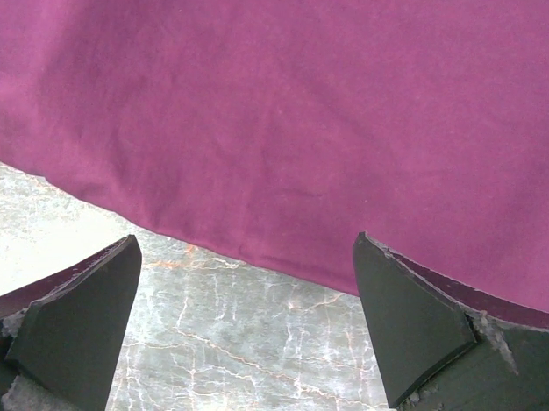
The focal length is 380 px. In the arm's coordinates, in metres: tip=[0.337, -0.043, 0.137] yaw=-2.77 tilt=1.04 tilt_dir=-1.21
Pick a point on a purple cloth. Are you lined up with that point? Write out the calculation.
Purple cloth: pixel (278, 121)
Where the gripper would land, going straight down: (244, 250)
Gap right in the picture ≈ 0.025 m
Gap up in the picture ≈ 0.097 m
Picture right, in the arm's axes = (cos(yaw), sin(yaw)) = (cos(-2.77), sin(-2.77)) = (-0.932, -0.363)
Picture up, in the arm's axes = (-sin(yaw), cos(yaw)) = (0.363, -0.932)
Move = gap right × picture right + gap up × picture up = 0.025 × (-0.932, -0.363) + 0.097 × (0.363, -0.932) = (0.012, -0.099) m
Target = tip + move = (0.337, -0.043) + (0.012, -0.099) = (0.349, -0.142) m
Distance to move = √(0.012² + (-0.099)²) = 0.100 m
Lined up (within 0.02 m)? 0.100 ≥ 0.02, so no
